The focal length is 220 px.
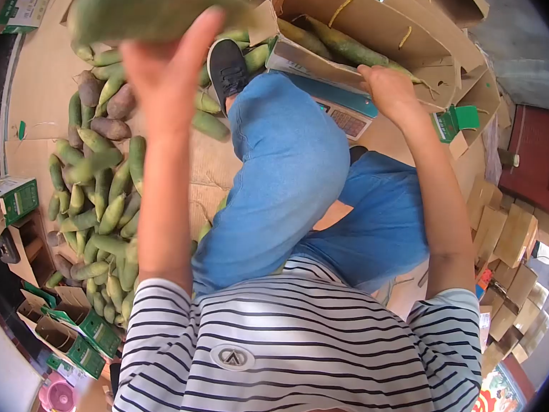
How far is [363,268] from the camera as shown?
0.38 metres

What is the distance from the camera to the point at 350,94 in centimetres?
52.3

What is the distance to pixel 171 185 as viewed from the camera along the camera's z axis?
0.653 feet

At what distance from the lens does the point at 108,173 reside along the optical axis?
56.6cm

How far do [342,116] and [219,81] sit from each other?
1.155ft

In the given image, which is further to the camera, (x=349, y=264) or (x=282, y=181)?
(x=349, y=264)

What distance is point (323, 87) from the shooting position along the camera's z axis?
0.51m

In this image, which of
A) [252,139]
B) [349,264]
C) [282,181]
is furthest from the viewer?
[349,264]

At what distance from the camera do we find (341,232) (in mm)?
430

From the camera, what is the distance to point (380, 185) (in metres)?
0.41

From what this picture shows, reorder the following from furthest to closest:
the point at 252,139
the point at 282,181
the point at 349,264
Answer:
the point at 349,264, the point at 252,139, the point at 282,181

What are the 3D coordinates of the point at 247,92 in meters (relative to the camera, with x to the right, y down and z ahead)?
(-0.052, -0.229, 0.401)

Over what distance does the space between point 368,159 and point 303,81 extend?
0.26 m

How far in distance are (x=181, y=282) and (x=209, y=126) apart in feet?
1.46

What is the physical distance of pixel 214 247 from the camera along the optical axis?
320 mm

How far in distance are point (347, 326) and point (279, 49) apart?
1.372 ft

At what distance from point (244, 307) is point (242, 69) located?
0.52 m

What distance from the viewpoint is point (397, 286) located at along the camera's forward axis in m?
0.90

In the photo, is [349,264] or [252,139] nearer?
[252,139]

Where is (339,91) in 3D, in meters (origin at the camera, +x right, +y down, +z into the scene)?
(0.180, -0.306, 0.514)

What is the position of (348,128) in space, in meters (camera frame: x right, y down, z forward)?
(0.228, -0.234, 0.614)

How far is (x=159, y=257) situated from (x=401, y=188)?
1.321 feet
